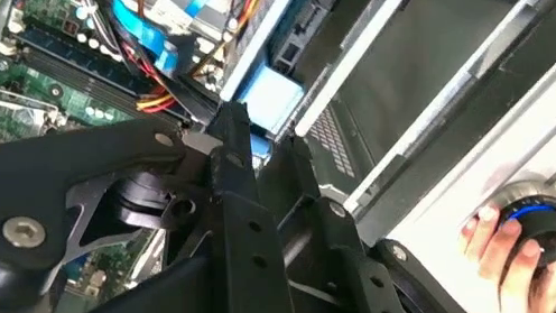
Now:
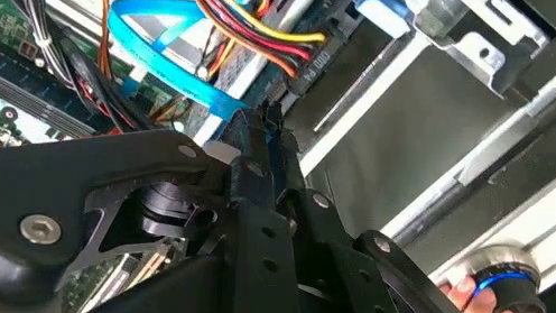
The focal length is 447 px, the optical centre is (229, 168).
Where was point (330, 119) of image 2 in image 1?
[352, 35]
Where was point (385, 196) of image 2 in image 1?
[408, 117]
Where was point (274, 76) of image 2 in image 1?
[301, 6]
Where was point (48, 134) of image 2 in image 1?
[92, 106]
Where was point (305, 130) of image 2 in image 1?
[332, 47]
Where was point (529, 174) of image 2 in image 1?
[534, 58]
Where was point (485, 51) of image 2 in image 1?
out of view
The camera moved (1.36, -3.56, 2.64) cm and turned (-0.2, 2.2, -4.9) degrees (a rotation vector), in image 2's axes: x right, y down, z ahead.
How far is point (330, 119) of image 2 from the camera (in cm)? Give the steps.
Same point in image 1: (352, 35)
Lens distortion: small
Corrected for the turn = (352, 35) rotated by (0.2, -2.2, 4.9) degrees = (345, 45)
Disparity in y = 45 - 119 = -74 px
Pixels from centre = 45 - 168 = -123 px
Depth = (focal length · move down - pixels from centre · move ahead) / disparity = (447 · (-3.56) - (-123) · 2.64) / (-74) = (-1591.32 - (-324.72)) / (-74) = -1266.6 / (-74) = 17.1 cm
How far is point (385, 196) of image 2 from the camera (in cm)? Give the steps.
Same point in image 1: (408, 117)
Lens distortion: small
Corrected for the turn = (408, 117) rotated by (0.2, -2.2, 4.9) degrees = (392, 131)
Disparity in y = 131 - 196 = -65 px
Pixels from centre = 131 - 168 = -37 px
Depth = (focal length · move down - pixels from centre · move ahead) / disparity = (447 · (-3.56) - (-37) · 2.64) / (-65) = (-1591.32 - (-97.68)) / (-65) = -1493.64 / (-65) = 23.0 cm
